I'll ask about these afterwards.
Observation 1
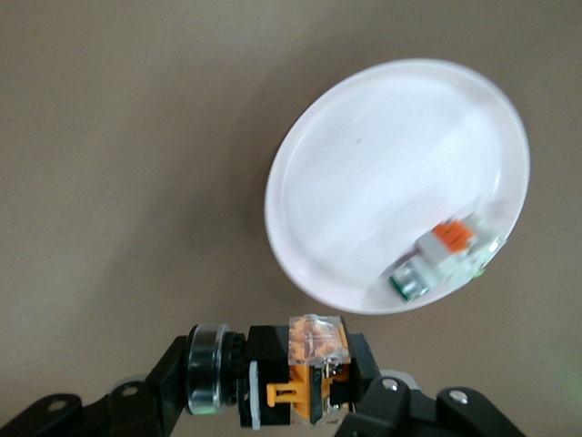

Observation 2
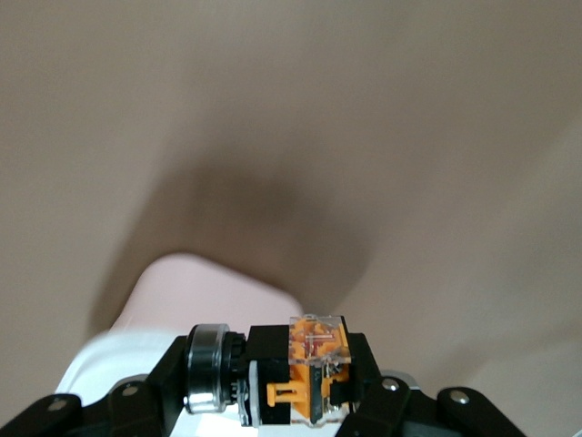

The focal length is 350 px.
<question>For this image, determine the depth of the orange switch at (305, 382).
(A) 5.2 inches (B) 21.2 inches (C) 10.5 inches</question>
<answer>(A)</answer>
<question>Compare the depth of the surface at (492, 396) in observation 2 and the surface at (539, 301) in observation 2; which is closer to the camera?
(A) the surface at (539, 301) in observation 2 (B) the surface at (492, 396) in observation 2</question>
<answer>(A)</answer>
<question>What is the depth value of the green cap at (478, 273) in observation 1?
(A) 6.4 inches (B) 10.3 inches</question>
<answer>(B)</answer>
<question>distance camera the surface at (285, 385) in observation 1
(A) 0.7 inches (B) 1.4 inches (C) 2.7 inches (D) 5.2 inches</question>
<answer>(D)</answer>
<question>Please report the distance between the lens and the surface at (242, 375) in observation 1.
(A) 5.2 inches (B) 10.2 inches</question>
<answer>(A)</answer>
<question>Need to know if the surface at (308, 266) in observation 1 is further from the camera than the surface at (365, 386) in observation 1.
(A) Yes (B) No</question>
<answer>(A)</answer>
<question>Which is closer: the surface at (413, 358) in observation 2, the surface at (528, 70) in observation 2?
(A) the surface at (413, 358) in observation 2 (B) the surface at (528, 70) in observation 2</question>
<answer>(B)</answer>
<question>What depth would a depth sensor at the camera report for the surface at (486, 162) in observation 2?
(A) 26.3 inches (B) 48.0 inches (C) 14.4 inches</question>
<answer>(C)</answer>
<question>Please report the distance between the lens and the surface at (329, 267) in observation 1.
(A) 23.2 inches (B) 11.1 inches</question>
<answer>(B)</answer>
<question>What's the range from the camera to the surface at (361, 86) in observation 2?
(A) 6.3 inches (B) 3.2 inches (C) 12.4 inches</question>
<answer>(C)</answer>
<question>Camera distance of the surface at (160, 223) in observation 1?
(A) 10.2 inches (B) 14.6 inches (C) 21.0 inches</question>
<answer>(A)</answer>
